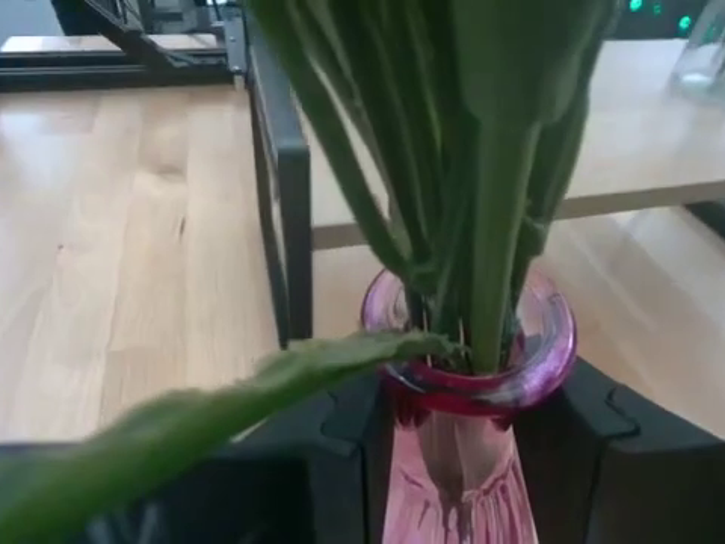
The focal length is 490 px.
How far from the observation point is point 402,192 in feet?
0.222

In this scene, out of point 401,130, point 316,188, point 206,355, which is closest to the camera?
point 401,130

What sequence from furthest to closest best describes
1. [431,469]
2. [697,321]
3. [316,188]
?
[697,321]
[316,188]
[431,469]

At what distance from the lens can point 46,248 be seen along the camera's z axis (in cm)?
37.8

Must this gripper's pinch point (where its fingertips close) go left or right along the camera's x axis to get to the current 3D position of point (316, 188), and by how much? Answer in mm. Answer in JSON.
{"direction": "left", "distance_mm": 36}

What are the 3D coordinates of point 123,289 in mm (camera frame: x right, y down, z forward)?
(-165, 12, 350)

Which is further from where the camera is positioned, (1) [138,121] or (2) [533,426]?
(1) [138,121]

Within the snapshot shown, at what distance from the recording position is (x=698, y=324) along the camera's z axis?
35.1 cm

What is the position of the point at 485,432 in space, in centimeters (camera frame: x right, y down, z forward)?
(2.1, 2.8, 8.3)

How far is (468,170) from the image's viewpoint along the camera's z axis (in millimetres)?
60

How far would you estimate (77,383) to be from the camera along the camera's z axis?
0.958 ft

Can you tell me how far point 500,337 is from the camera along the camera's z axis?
0.241 feet

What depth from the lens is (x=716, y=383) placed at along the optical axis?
311 mm

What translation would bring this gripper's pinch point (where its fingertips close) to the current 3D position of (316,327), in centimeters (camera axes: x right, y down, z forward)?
(-4.8, 1.9, 22.4)

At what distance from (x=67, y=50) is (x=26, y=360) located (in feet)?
1.567

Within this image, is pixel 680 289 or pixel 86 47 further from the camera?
pixel 86 47

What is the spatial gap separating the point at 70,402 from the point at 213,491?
0.972 feet

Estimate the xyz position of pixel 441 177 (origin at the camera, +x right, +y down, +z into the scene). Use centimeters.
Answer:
(1.1, -1.3, 6.4)

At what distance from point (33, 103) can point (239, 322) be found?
16.37 inches

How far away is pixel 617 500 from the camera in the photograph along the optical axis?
2.10 inches

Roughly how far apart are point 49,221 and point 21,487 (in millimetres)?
435

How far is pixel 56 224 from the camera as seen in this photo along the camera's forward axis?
15.77 inches

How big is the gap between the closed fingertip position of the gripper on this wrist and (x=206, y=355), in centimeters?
23.5

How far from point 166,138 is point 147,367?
299 mm

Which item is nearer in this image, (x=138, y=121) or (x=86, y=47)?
(x=138, y=121)

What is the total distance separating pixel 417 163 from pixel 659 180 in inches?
7.91

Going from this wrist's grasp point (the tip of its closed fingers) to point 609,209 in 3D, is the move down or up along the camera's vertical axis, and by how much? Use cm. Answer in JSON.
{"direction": "up", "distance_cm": 4.6}
